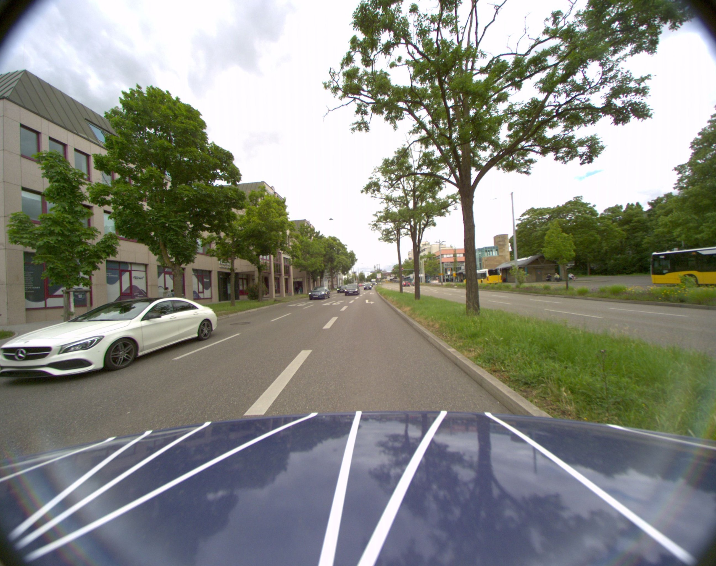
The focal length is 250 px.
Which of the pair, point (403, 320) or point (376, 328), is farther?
point (403, 320)

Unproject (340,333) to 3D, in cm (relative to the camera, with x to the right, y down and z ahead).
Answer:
(-65, 165, 869)

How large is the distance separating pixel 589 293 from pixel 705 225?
13.2m

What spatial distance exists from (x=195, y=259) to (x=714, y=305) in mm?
24091

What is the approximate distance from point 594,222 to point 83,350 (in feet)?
159

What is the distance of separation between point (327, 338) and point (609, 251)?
227 feet

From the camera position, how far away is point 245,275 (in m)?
33.8

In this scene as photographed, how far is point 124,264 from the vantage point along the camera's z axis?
17988 millimetres

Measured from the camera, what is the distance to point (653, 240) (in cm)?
4230

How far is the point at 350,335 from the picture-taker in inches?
329

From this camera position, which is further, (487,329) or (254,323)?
(254,323)

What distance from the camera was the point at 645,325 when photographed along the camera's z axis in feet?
27.1

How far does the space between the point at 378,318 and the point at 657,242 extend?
190 feet

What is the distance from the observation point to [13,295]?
40.0 ft

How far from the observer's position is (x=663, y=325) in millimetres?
8169

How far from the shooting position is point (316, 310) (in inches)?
672

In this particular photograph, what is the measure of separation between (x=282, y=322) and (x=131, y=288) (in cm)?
1452

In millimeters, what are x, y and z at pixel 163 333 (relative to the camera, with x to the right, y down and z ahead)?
(-4876, 1178, 6275)

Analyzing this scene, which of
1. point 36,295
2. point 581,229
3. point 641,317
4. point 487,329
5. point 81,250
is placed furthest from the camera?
point 581,229

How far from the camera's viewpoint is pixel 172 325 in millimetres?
6565

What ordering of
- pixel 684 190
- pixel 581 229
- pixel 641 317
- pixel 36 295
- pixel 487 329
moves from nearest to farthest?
pixel 487 329
pixel 641 317
pixel 36 295
pixel 684 190
pixel 581 229

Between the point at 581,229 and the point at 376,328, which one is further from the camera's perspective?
the point at 581,229

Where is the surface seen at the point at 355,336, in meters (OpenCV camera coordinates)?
(-0.14, 1.63, 8.07)
